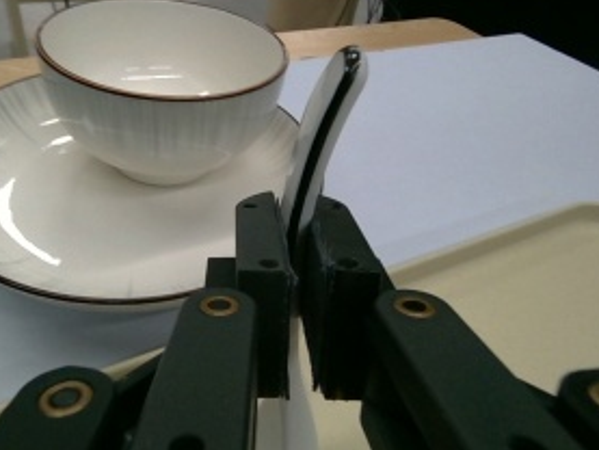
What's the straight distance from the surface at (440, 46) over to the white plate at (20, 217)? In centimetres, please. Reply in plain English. I get 41.6 cm.
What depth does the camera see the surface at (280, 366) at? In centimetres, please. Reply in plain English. That's 8.2 cm.
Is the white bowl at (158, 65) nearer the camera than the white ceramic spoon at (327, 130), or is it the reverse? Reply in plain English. It's the white ceramic spoon.
